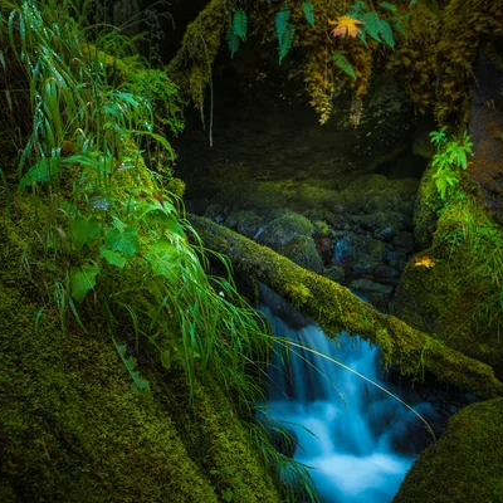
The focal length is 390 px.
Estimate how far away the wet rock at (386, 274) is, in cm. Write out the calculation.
Edges: (373, 274), (399, 274)
Real span ≈ 30.7 cm
Span in the image = 399 − 373 = 26 px
Distance = focal length × real span / span in the image = 390 × 30.7 / 26 = 460.5 cm
